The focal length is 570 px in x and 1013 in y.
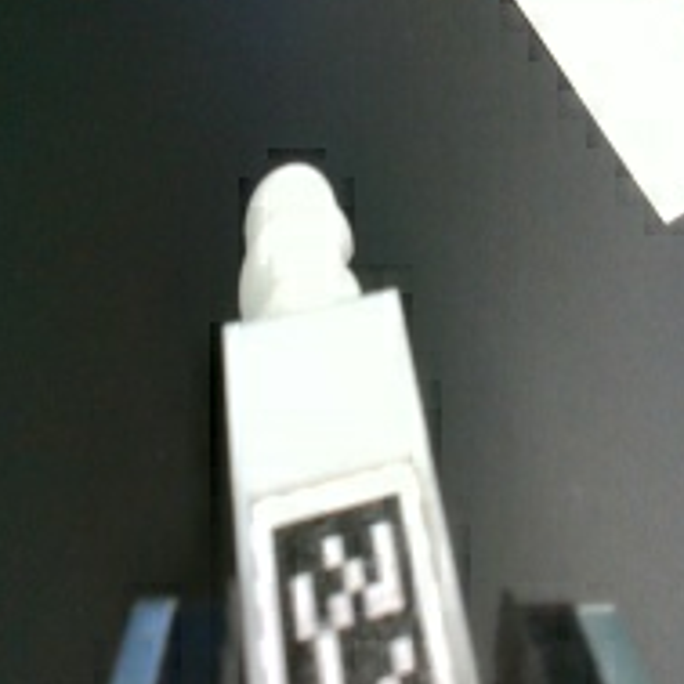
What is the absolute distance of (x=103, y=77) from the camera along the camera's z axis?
0.163m

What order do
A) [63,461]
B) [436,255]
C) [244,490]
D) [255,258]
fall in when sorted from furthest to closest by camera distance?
[436,255], [63,461], [255,258], [244,490]

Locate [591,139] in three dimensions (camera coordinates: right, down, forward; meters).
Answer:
(0.070, -0.032, 0.162)

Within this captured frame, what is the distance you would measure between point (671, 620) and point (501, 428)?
1.50 inches

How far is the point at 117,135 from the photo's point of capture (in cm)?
15.5

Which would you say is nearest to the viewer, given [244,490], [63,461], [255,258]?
[244,490]

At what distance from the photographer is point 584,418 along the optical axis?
5.10 inches

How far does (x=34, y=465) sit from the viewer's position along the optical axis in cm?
12.0

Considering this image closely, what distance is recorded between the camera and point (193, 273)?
0.139m

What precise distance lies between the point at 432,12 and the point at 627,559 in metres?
0.107

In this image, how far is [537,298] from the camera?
141 millimetres

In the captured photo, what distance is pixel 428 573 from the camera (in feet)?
0.237

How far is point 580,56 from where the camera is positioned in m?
0.175

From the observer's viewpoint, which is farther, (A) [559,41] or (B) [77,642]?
(A) [559,41]

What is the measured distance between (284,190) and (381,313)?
0.087 ft

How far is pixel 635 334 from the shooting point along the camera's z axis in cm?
13.8

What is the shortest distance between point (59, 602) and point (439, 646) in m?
0.078

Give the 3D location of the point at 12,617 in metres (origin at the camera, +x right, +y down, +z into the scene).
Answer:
(-0.063, 0.030, 0.108)

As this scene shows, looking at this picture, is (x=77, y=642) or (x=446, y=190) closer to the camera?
(x=77, y=642)

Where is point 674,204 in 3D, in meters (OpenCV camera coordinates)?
(0.088, -0.021, 0.154)

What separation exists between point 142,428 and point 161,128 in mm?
55

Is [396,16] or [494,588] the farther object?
[396,16]
